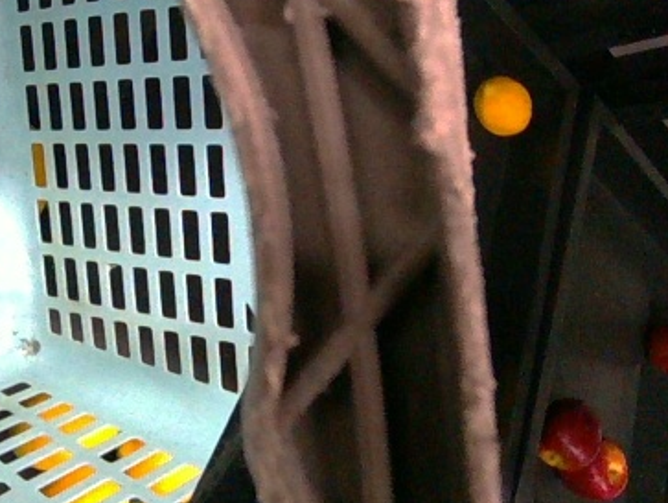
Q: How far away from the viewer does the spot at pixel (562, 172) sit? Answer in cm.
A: about 94.6 centimeters
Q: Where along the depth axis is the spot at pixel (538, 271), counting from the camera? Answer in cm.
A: about 89.3 centimeters
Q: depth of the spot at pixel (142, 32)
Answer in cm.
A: about 26.8 centimeters
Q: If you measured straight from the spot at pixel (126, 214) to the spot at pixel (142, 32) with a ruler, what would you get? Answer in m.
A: about 0.075 meters
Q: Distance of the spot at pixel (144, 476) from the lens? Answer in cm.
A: about 27.2 centimeters
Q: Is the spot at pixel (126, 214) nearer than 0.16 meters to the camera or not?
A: no
